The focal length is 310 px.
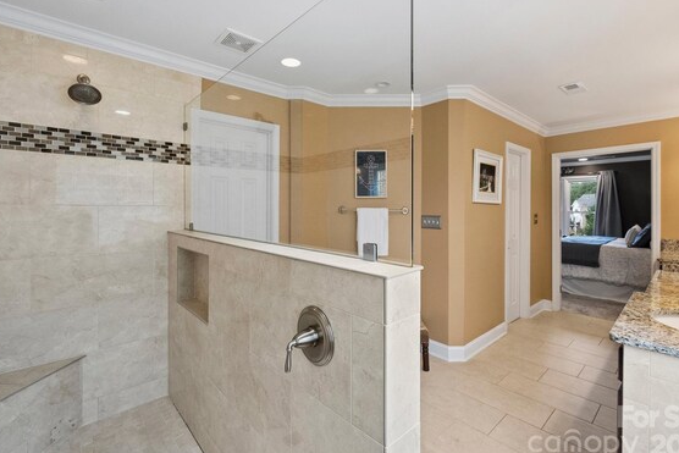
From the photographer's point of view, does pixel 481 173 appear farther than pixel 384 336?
Yes

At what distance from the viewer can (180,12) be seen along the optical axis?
175 cm

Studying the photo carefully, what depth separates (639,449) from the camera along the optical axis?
1095 millimetres

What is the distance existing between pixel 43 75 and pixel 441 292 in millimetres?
3172

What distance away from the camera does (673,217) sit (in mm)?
3107

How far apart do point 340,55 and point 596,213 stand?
7.99 metres

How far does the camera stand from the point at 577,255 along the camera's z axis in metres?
5.08

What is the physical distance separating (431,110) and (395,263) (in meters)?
2.29

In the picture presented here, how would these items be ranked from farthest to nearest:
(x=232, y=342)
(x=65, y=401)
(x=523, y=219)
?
1. (x=523, y=219)
2. (x=65, y=401)
3. (x=232, y=342)

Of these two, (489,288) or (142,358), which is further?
(489,288)

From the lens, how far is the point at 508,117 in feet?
10.7

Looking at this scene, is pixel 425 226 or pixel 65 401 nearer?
pixel 65 401

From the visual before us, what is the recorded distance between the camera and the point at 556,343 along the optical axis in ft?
9.90

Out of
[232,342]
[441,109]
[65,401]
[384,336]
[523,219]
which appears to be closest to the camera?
[384,336]

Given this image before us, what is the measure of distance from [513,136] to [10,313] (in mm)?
4329

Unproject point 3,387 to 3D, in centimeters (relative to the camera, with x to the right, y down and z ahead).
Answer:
(-171, 82, 170)

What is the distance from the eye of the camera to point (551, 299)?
404 centimetres

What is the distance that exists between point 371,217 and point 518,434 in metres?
1.70

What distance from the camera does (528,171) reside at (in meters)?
3.63

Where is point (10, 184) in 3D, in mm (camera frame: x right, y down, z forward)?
(-1814, -234, 1807)

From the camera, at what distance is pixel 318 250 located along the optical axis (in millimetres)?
1276

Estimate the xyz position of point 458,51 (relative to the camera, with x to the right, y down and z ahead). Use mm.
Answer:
(826, -1207, 2080)

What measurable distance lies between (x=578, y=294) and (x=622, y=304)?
0.54 meters
